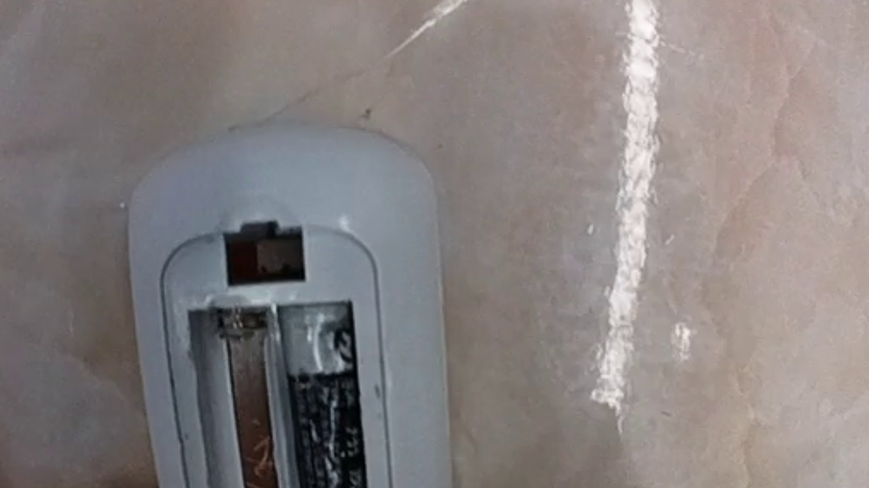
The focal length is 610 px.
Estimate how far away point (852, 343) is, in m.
0.10
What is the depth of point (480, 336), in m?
0.10
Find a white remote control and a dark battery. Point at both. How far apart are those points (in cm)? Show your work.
White remote control: at (408, 434), depth ≈ 7.9 cm
Dark battery: at (328, 459), depth ≈ 7.9 cm
Offset across the image ≈ 1.1 cm
Depth offset = 7.9 - 7.9 = 0.0 cm
Straight-line distance = √(offset across the image² + depth offset²) = √(1.1² + 0.0²) = 1.1 cm
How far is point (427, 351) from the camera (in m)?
0.08
